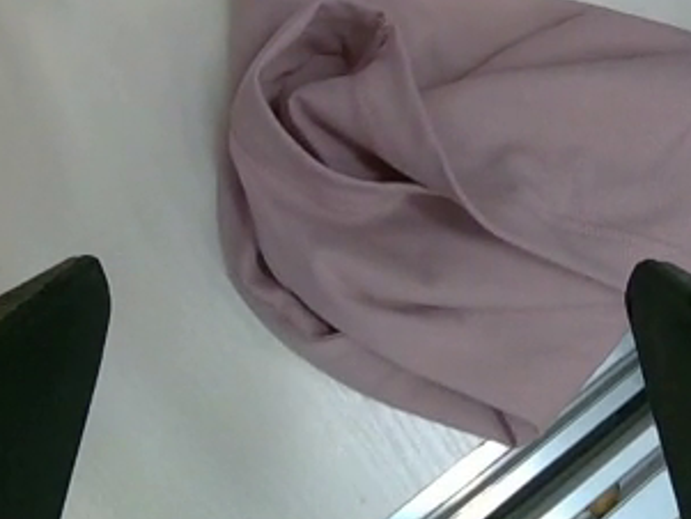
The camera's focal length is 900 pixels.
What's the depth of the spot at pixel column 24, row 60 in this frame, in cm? 37.6 cm
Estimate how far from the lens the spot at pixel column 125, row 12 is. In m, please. 0.384 m
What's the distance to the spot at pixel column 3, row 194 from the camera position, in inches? 14.6 in
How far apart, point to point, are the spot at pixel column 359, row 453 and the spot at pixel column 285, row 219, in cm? 10.4 cm
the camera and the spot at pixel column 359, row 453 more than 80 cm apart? No
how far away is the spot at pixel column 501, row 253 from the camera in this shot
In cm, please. 35.0 cm
